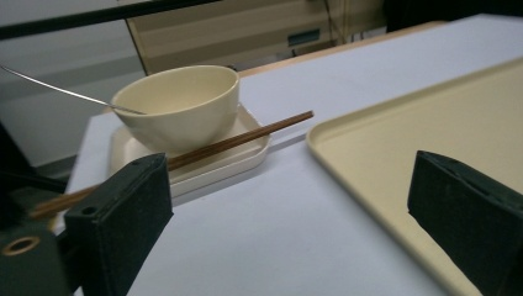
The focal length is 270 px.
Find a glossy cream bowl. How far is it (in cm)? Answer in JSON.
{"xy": [185, 96], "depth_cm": 31.3}
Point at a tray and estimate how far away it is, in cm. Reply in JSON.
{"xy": [457, 120], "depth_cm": 27.0}
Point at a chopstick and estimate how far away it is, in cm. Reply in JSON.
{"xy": [46, 210], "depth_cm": 20.3}
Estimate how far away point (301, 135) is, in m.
0.288
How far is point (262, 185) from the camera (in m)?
0.231
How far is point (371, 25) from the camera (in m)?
1.717
